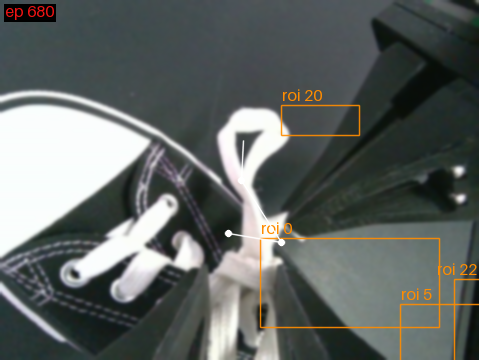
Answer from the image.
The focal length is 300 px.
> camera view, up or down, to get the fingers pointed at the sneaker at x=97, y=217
Up.
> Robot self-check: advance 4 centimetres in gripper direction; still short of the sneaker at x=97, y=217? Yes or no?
No.
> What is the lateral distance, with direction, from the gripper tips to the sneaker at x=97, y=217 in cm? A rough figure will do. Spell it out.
Five centimetres left.
